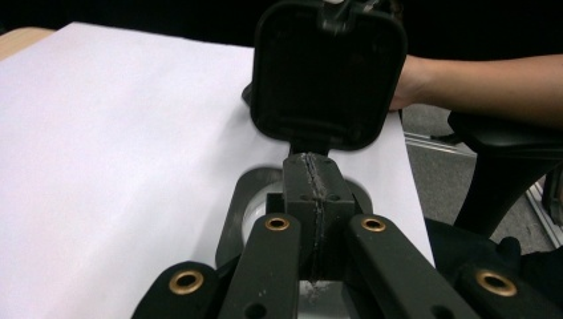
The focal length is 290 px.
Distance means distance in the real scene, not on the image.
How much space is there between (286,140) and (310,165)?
0.065 metres

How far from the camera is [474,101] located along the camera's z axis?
0.324m

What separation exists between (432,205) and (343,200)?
1.158 metres

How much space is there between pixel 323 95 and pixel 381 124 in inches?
1.46

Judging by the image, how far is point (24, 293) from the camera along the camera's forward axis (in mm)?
184

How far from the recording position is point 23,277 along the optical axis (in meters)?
0.191

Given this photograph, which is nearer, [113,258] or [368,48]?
[368,48]

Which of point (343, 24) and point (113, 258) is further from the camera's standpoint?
point (113, 258)

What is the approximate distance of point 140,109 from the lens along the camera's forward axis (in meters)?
0.320

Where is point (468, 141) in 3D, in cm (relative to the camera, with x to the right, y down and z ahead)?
(23.0, -2.2, 35.4)

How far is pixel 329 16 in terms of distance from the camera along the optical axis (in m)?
0.140

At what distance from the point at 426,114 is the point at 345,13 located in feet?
5.112

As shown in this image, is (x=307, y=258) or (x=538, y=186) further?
(x=538, y=186)

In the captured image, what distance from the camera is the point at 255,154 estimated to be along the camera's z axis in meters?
0.289

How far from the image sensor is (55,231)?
0.214 metres

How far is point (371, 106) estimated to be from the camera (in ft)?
0.521

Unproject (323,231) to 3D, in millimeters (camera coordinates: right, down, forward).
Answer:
(12, 20, 80)
